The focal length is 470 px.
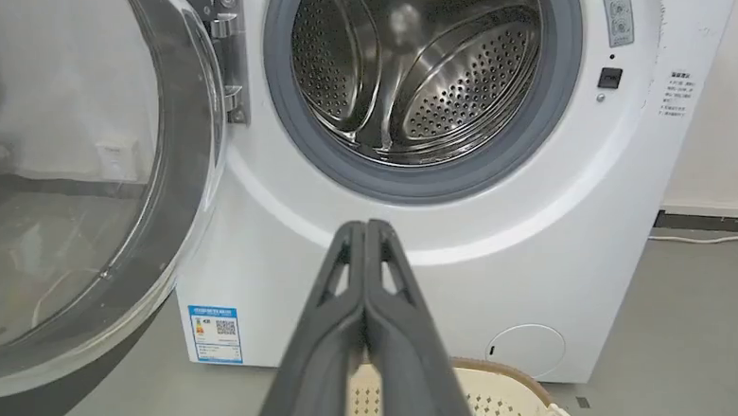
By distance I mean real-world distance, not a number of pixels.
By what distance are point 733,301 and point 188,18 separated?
112.0cm

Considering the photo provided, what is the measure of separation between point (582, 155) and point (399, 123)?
1.423 ft

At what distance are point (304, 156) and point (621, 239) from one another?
1.325 feet

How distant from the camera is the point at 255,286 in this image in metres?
0.621

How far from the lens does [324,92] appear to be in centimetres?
86.5

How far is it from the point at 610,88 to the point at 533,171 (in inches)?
4.83

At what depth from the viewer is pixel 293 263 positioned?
60.0 centimetres

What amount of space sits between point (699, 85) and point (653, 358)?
523 mm

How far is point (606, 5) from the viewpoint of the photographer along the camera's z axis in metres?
0.457

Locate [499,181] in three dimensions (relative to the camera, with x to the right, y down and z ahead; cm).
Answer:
(15.6, -3.2, 55.7)

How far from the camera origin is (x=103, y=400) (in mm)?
668

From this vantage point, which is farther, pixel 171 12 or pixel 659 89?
pixel 659 89

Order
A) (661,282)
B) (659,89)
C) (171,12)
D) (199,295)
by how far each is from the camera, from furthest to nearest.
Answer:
(661,282) → (199,295) → (659,89) → (171,12)

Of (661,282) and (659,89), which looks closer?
(659,89)

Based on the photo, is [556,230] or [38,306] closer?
[38,306]

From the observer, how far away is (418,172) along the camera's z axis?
1.886ft

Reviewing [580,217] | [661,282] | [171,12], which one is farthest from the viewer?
[661,282]

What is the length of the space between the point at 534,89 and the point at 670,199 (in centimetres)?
84.6

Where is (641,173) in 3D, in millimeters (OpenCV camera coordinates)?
(312, -39, 521)

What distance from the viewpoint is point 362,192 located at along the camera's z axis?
571mm

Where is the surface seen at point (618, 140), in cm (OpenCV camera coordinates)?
(28.1, -7.6, 51.4)

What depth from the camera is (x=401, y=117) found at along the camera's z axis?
2.959 ft

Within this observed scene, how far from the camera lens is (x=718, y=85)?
0.993 metres
